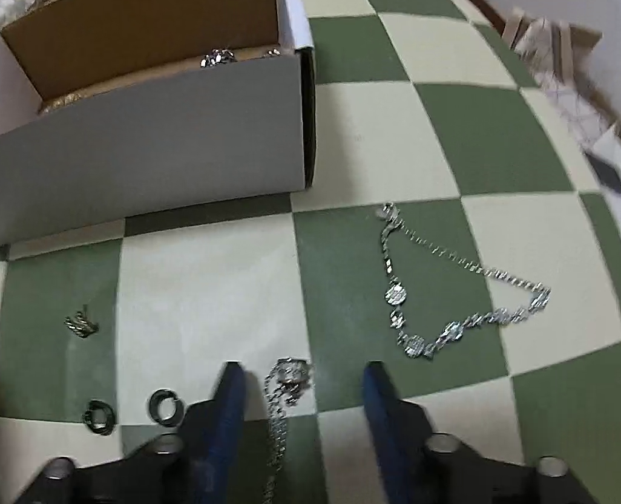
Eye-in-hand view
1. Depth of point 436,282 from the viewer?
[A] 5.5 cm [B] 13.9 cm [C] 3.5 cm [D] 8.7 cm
[B] 13.9 cm
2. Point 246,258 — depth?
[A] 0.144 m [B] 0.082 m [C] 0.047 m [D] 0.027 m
[A] 0.144 m
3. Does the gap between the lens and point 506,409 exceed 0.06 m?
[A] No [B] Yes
[B] Yes
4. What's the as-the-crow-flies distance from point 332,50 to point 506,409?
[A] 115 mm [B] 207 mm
[B] 207 mm
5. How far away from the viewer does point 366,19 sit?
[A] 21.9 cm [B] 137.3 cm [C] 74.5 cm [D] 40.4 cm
[A] 21.9 cm
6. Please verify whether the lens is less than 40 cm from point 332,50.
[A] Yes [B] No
[A] Yes
